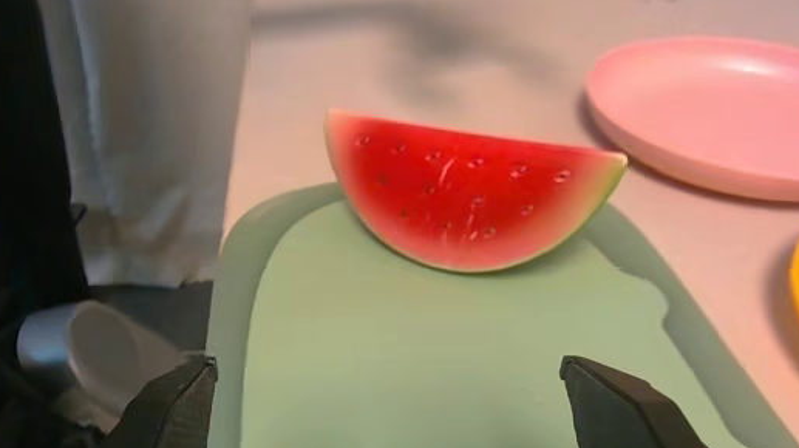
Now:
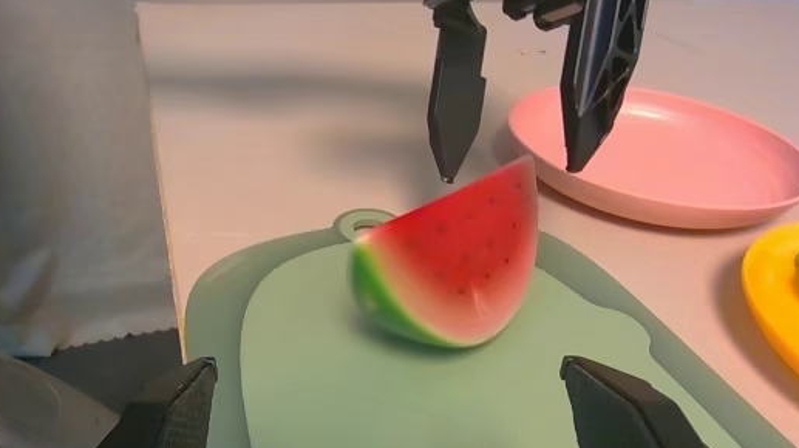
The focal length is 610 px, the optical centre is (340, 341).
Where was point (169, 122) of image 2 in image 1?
[256, 72]
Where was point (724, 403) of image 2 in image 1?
[726, 384]
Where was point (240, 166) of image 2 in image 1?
[309, 115]
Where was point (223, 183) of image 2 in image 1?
[289, 131]
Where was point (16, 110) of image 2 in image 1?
[160, 58]
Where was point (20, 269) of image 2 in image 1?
[158, 206]
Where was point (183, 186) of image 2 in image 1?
[252, 132]
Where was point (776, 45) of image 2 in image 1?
out of view
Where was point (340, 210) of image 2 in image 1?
hidden
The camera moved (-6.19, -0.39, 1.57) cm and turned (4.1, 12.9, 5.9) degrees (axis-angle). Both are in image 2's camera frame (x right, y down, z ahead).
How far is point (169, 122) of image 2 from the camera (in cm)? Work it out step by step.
Match in image 1: (256, 72)
Lens distortion: small
Corrected for the turn = (256, 72) rotated by (-4.1, -12.9, -5.9) degrees = (87, 125)
Shift in x = 87 - 169 = -82 px
Pixels from centre = 87 - 340 = -253 px
Depth = (focal length · move right - pixels from centre · move ahead) / shift = (610 · (-6.19) - (-253) · 1.57) / (-82) = (-3775.9 - (-397.21)) / (-82) = -3378.69 / (-82) = 41.2 cm
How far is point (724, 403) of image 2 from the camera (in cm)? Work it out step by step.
Match in image 1: (726, 384)
Lens distortion: small
Corrected for the turn = (726, 384) rotated by (-4.1, -12.9, -5.9) degrees = (561, 392)
Shift in x = 561 - 724 = -163 px
Pixels from centre = 561 - 340 = 221 px
Depth = (focal length · move right - pixels from centre · move ahead) / shift = (610 · (-6.19) - 221 · 1.57) / (-163) = (-3775.9 - 346.97) / (-163) = -4122.87 / (-163) = 25.3 cm
